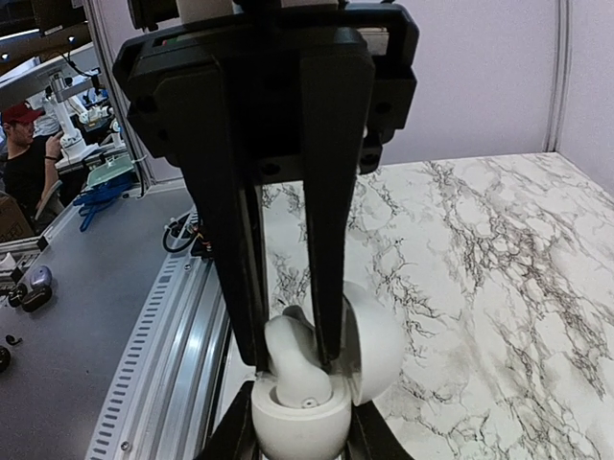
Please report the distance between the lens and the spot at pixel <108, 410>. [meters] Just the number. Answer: 0.287
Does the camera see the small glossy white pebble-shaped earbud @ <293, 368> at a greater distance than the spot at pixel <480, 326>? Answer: no
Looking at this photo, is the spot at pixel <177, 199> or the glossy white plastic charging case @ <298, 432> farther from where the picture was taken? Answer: spot at pixel <177, 199>
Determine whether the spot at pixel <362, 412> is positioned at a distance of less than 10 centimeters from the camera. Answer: yes
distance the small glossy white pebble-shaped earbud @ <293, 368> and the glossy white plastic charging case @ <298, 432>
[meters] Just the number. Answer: 0.016
